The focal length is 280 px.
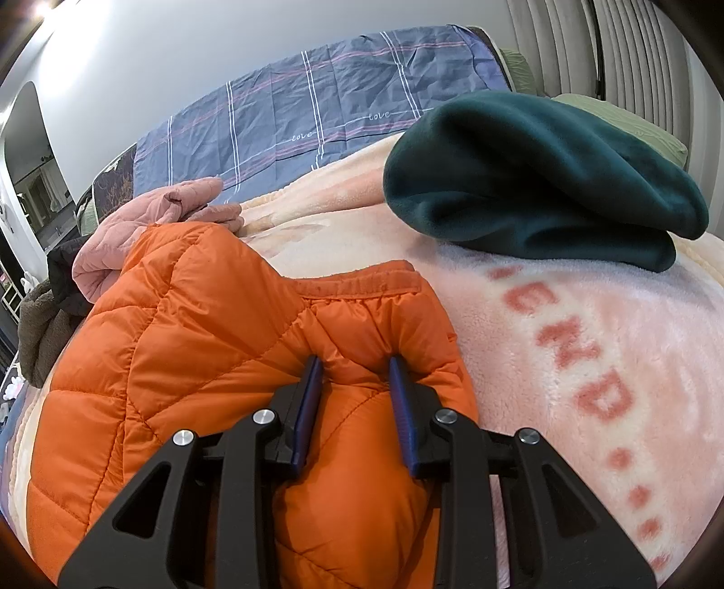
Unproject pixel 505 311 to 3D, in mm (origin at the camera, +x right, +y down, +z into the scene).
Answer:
(74, 7, 127)

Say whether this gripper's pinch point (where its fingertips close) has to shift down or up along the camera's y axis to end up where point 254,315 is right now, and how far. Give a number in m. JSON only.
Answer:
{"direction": "up", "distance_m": 0.029}

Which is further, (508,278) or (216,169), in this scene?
(216,169)

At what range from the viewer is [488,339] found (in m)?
0.118

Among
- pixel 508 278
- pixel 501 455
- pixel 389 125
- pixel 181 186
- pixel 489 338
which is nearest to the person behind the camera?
pixel 501 455

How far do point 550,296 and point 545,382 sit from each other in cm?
5.3

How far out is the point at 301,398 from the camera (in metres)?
0.089

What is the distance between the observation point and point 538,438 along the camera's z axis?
63 mm

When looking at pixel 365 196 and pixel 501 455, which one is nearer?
pixel 501 455

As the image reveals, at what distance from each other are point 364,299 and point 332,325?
0.058 feet

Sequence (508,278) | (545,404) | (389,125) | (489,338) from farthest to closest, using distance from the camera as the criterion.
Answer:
(389,125) > (508,278) > (489,338) > (545,404)

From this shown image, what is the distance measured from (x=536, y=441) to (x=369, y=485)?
0.167 ft

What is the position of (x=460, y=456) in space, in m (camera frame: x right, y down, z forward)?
(0.027, 0.042, 0.061)

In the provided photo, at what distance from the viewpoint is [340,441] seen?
0.270 ft

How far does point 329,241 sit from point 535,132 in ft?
0.625

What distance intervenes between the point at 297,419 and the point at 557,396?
0.325 feet

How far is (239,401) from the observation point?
96mm

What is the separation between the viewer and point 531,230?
0.151 meters

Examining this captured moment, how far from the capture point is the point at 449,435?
70 mm

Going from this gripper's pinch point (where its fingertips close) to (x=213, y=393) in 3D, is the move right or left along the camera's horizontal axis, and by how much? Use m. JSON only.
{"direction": "left", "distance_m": 0.058}

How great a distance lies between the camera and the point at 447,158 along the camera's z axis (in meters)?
0.150

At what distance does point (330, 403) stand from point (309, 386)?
1.1 centimetres

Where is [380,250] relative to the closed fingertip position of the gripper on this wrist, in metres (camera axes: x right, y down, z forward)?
(0.016, -0.073, 0.084)

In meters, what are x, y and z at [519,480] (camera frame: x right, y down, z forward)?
(0.043, 0.049, 0.053)

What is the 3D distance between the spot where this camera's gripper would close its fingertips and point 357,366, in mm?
18

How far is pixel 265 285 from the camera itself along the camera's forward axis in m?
0.124

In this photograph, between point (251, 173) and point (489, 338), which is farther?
point (251, 173)
